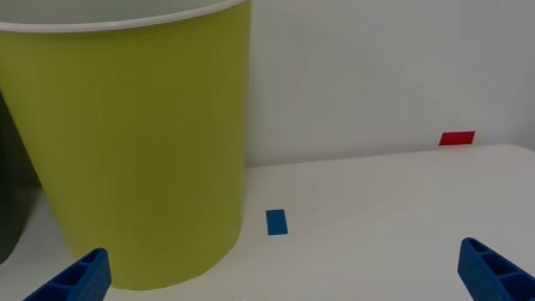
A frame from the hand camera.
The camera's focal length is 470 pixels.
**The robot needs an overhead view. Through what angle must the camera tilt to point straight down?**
59°

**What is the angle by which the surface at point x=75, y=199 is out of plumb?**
6°

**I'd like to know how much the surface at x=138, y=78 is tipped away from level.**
79°

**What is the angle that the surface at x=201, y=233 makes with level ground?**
86°

